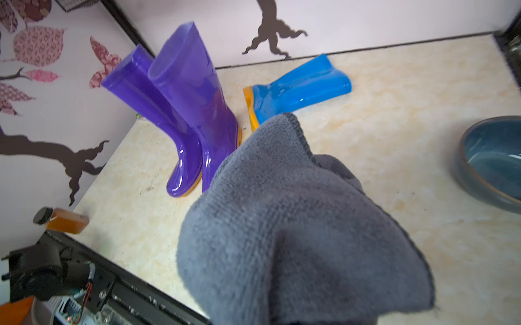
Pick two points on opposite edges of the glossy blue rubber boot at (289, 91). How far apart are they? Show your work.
Actual size ≈ 27.6 cm
Edges: (248, 108), (340, 71)
Size in the image = √((340 - 248)² + (108 - 71)²) = 99 px
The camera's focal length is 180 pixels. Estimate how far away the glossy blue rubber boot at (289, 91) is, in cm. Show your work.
Distance = focal length · actual size / size in the image = 180 · 27.6 / 99 = 50.2 cm
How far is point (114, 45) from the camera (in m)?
0.743
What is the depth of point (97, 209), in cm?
58.7
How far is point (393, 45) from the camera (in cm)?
55.8
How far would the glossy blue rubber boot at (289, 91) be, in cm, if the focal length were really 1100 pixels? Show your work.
Distance = focal length · actual size / size in the image = 1100 · 27.6 / 99 = 306.7 cm
